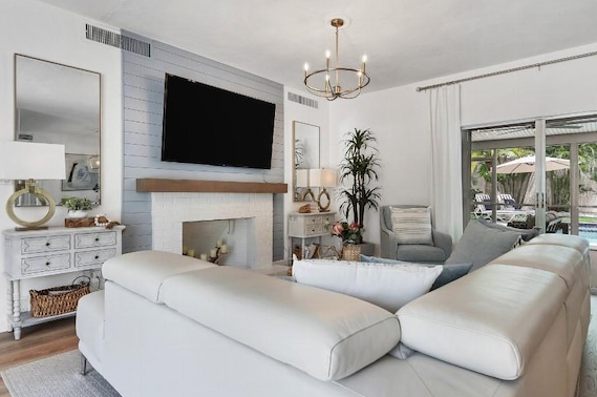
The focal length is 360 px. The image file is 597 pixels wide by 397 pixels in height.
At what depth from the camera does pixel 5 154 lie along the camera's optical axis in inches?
97.4

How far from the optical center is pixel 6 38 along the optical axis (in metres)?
2.71

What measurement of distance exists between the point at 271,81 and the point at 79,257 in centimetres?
309

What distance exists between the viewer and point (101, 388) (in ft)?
6.17

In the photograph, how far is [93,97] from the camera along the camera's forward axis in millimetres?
3176

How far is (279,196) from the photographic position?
4944 millimetres

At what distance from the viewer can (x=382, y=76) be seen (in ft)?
14.9

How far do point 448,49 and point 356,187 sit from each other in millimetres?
2213

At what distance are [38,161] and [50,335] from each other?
4.09 ft

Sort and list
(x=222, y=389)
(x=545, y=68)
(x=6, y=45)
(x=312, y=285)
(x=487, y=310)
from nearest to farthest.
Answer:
(x=487, y=310) → (x=222, y=389) → (x=312, y=285) → (x=6, y=45) → (x=545, y=68)

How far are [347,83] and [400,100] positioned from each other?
2.70ft

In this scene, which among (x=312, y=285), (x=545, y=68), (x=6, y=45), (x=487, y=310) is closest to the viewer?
(x=487, y=310)

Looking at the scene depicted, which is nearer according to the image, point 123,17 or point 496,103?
point 123,17

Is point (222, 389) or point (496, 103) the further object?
point (496, 103)

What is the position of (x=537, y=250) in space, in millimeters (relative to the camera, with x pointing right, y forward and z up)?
(1160, 1730, -251)

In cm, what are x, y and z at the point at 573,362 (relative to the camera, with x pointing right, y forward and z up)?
(120, 157, -72)

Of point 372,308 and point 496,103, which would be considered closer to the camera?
point 372,308

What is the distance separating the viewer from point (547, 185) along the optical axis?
4.01 metres

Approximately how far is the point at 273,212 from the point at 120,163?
80.9 inches

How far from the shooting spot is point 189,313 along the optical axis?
1.13 meters

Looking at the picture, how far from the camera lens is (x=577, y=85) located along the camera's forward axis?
12.1 feet

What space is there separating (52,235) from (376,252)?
3913mm

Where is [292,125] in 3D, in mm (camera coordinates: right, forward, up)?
(-85, 5064, 1030)
